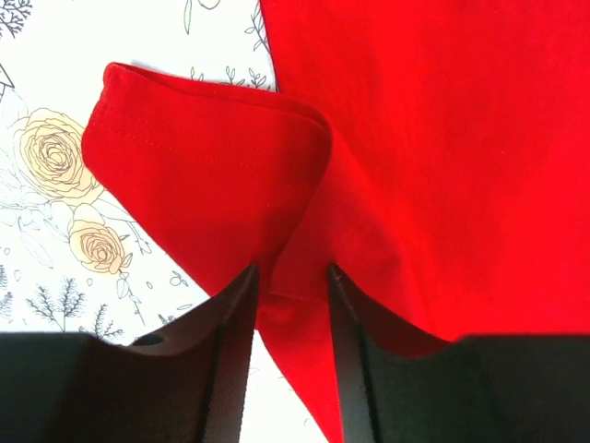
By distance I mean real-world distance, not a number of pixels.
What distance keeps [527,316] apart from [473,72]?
0.104m

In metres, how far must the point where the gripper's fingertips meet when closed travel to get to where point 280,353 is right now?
0.044

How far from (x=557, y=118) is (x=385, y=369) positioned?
0.384 ft

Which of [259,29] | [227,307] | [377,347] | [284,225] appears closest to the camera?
[377,347]

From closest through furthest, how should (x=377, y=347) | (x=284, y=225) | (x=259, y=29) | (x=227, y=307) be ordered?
(x=377, y=347), (x=227, y=307), (x=259, y=29), (x=284, y=225)

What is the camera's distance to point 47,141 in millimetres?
143

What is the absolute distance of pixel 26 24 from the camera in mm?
125

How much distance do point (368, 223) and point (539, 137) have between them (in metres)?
0.065

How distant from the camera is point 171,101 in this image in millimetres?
129

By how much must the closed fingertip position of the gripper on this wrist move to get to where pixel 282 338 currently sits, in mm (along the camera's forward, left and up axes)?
(14, 4, -32)

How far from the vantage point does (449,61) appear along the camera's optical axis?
0.115 m

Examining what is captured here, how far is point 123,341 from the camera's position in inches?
7.27

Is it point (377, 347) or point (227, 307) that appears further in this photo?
point (227, 307)

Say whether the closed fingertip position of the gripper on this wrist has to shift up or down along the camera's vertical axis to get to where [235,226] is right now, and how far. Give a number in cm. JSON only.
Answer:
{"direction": "up", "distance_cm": 1.9}

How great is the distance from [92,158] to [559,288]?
195 mm

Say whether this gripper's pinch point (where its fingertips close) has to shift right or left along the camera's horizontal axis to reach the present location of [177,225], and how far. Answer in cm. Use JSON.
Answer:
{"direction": "left", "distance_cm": 4.7}

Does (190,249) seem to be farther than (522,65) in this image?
Yes

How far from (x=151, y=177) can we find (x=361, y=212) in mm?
82

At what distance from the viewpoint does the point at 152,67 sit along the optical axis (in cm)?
12.7

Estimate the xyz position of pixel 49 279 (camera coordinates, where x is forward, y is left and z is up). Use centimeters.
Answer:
(17.2, 11.8, -2.6)

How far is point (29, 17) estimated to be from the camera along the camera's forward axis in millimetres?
124

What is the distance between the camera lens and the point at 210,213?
14.4 cm

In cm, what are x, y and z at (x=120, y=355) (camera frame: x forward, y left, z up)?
(4.0, 2.0, -1.5)

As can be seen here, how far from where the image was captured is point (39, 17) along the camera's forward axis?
12.4cm

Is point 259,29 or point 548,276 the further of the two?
point 548,276

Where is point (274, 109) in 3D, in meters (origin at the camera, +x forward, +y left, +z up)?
(0.126, 0.007, 0.041)
